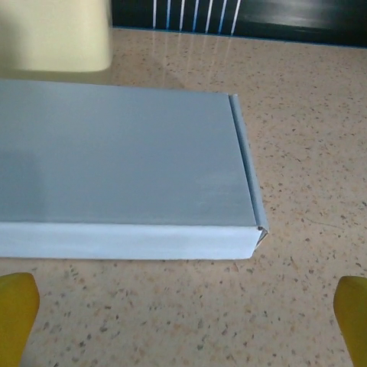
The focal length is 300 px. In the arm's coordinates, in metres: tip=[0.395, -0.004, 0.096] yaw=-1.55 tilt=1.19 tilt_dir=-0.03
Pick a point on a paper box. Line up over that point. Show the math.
Paper box: at (96, 165)
Going straight down, the gripper lands at: (165, 351)
Offset right in the picture ≈ -0.051 m
Offset up in the picture ≈ 0.097 m
Picture right, in the arm's axes = (cos(yaw), sin(yaw)) = (cos(-1.55), sin(-1.55)) = (0.021, -1.000)
Picture up, in the arm's axes = (-sin(yaw), cos(yaw)) = (1.000, 0.021)
Move = offset right * picture right + offset up * picture up = -0.051 * (0.021, -1.000) + 0.097 * (1.000, 0.021) = (0.096, 0.053) m
New position = tip + move = (0.395, -0.004) + (0.096, 0.053) = (0.491, 0.049) m
Distance to move = sqrt(0.096^2 + 0.053^2) = 0.110 m
Lined up before the move (within 0.02 m)? 0.110 >= 0.02, so no
